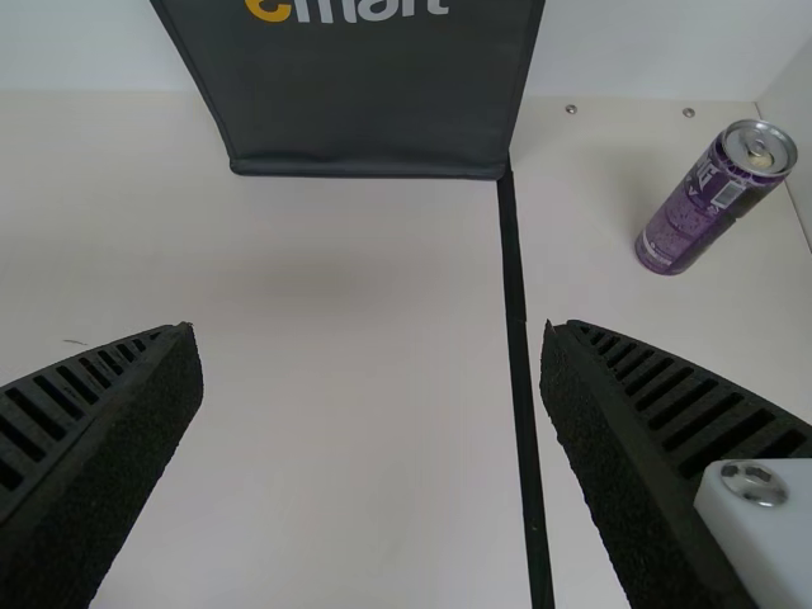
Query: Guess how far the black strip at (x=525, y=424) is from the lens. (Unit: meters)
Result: about 0.43 meters
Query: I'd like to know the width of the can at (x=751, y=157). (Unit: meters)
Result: about 0.05 meters
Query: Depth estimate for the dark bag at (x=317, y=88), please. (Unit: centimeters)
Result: about 44 centimeters
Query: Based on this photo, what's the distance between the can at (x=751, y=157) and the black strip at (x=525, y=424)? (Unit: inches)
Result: about 11 inches
